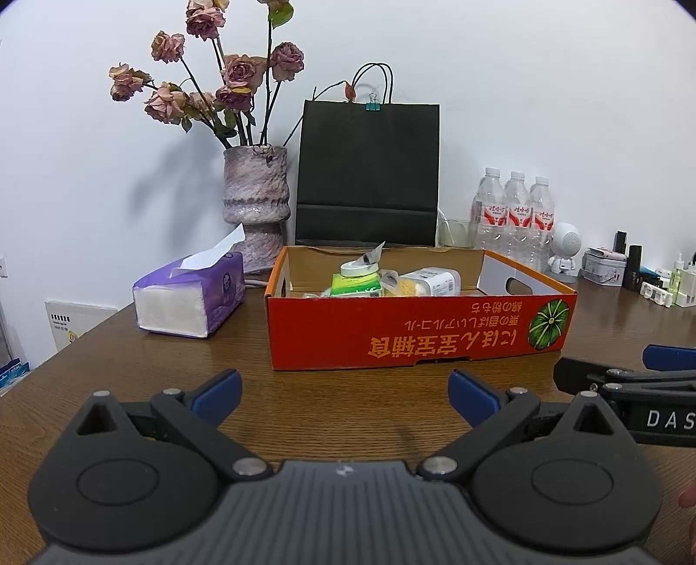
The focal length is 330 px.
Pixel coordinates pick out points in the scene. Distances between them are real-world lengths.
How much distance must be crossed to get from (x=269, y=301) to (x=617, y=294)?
0.731 m

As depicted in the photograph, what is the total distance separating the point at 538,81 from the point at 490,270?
20.41 inches

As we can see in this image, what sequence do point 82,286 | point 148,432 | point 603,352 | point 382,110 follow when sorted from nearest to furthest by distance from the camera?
point 148,432
point 603,352
point 382,110
point 82,286

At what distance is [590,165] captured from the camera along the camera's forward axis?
599mm

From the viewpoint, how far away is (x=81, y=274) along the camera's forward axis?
0.753 m

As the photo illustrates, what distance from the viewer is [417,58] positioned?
21.99 inches

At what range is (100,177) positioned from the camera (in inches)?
26.14

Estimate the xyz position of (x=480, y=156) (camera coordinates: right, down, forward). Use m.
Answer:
(0.291, -0.295, 0.622)

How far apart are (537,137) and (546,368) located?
58.4 centimetres

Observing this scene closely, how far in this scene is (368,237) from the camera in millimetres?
576

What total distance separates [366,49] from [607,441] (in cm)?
75.3

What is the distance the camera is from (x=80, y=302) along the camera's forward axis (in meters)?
0.785

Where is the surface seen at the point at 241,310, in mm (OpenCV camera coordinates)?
(-139, 25, 418)

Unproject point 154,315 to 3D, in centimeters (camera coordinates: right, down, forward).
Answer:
(-21.9, 2.7, 32.5)

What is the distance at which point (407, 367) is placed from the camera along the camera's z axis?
29.5cm

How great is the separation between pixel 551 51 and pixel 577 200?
15.43 inches

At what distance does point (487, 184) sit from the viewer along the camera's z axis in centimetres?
60.9

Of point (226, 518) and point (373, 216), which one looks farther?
point (373, 216)

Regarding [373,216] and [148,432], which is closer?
[148,432]

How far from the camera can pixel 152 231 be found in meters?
0.707

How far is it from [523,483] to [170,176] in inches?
32.72

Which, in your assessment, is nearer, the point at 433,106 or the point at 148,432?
the point at 148,432

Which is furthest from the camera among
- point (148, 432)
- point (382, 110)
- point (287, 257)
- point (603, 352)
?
point (382, 110)
